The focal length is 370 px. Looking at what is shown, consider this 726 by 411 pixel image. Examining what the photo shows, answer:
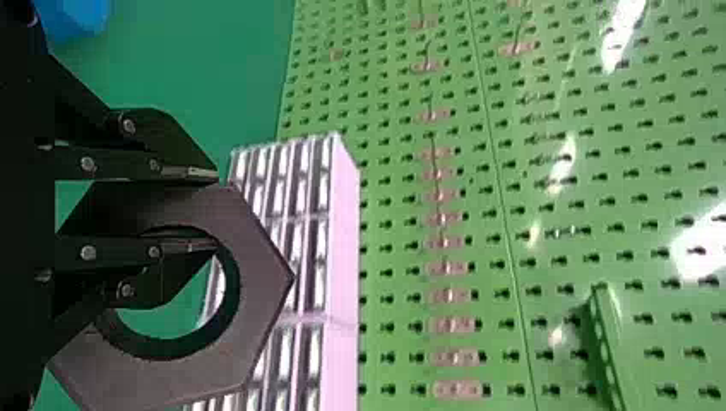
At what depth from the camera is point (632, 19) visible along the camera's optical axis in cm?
78.0

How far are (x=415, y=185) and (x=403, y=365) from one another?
1.119 ft

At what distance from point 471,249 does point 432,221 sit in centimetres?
9.1

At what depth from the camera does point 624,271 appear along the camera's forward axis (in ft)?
1.927

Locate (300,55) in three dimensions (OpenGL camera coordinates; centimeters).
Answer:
(-17.9, 42.7, -102.5)

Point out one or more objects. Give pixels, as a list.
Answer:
- nut (257, 298)

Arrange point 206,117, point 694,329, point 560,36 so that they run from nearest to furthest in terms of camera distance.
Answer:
point 694,329, point 206,117, point 560,36

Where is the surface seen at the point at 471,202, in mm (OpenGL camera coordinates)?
(204, 12, -706)

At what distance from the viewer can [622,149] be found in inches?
26.58

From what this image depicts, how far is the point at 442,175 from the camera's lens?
74.8 cm

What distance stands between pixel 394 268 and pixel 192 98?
1.533 feet

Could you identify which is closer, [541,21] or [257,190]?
[257,190]

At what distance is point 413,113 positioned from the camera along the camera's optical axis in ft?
2.737

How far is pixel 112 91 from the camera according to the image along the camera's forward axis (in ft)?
1.573

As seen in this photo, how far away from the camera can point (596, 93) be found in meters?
0.731

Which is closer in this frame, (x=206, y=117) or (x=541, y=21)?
(x=206, y=117)

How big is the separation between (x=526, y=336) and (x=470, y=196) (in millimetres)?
267

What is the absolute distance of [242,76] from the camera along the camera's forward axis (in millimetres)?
793
